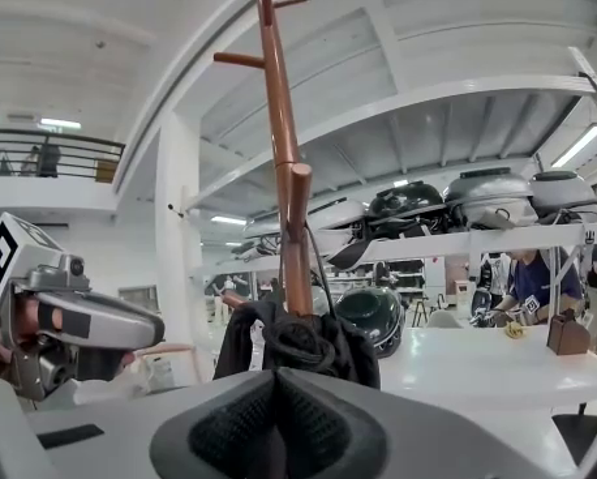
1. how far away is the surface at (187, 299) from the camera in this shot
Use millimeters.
1120 millimeters.
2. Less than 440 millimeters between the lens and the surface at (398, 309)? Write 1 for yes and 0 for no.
0
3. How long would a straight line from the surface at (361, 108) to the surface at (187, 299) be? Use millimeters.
1340 millimeters.
